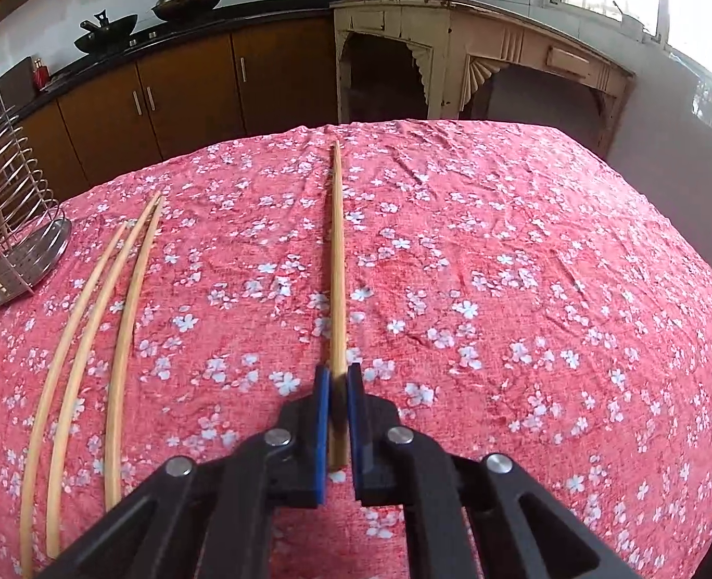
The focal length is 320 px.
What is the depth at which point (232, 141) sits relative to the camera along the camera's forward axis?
274 millimetres

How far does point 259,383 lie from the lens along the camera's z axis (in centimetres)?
12.3

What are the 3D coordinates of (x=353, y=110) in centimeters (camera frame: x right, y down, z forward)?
(-0.1, -63.8, 101.4)

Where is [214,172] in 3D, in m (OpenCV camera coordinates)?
(-0.116, -0.099, 0.236)

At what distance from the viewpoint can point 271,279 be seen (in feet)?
0.528

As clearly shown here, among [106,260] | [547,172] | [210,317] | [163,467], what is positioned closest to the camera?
[163,467]

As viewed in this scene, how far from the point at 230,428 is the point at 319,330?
5.8cm

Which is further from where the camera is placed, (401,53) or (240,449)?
(401,53)

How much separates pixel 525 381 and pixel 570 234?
0.470 feet

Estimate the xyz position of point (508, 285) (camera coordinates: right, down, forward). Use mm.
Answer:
(85, -3, 164)

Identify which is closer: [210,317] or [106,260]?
[210,317]

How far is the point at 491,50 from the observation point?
0.462 metres

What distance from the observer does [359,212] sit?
201 mm

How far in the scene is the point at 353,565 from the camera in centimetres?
7.8

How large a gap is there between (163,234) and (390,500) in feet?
0.663

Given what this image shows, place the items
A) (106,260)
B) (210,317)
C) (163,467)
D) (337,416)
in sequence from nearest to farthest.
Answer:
1. (163,467)
2. (337,416)
3. (210,317)
4. (106,260)

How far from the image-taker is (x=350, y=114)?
1068 mm

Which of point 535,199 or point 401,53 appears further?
point 401,53

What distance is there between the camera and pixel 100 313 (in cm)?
13.9

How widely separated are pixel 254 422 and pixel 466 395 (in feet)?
0.283

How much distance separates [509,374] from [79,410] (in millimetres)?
204

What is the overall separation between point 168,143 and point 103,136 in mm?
293

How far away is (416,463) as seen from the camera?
0.067 m
